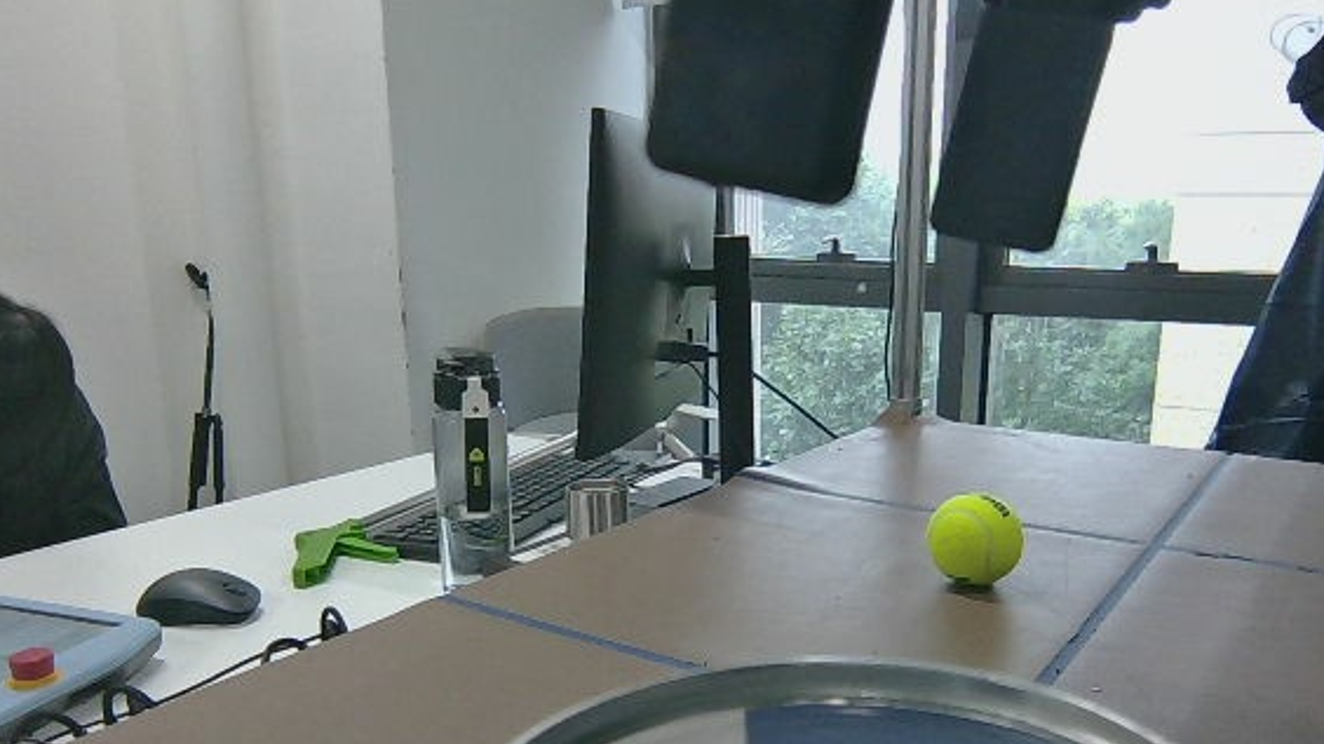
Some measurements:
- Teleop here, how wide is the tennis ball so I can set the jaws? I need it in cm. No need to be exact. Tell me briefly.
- Something like 6 centimetres.
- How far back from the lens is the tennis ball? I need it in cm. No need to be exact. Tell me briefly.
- 76 centimetres.
